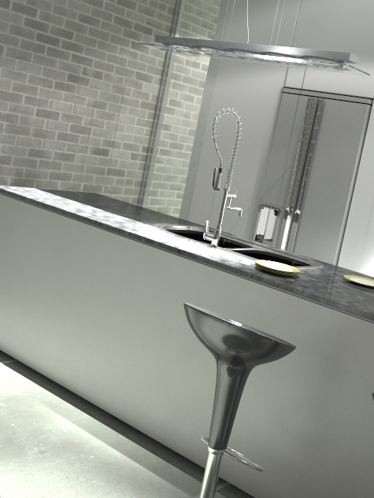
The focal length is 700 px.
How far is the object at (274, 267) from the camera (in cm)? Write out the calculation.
Edges: (254, 262), (299, 272)
True size ~ 21.9 cm
Size in pixels = sqrt((299 - 254)**2 + (272 - 262)**2) = 46 px
Depth = focal length * true size / size in pixels = 700 * 21.9 / 46 = 333.3 cm
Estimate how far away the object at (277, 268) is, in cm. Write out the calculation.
Edges: (255, 264), (299, 272)
True size ~ 21.7 cm
Size in pixels = sqrt((299 - 255)**2 + (272 - 264)**2) = 45 px
Depth = focal length * true size / size in pixels = 700 * 21.7 / 45 = 337.6 cm
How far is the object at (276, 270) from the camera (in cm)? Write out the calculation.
Edges: (255, 264), (299, 273)
True size ~ 21.6 cm
Size in pixels = sqrt((299 - 255)**2 + (273 - 264)**2) = 45 px
Depth = focal length * true size / size in pixels = 700 * 21.6 / 45 = 336.0 cm
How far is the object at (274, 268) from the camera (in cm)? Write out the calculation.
Edges: (254, 263), (299, 272)
True size ~ 21.9 cm
Size in pixels = sqrt((299 - 254)**2 + (272 - 263)**2) = 46 px
Depth = focal length * true size / size in pixels = 700 * 21.9 / 46 = 333.3 cm
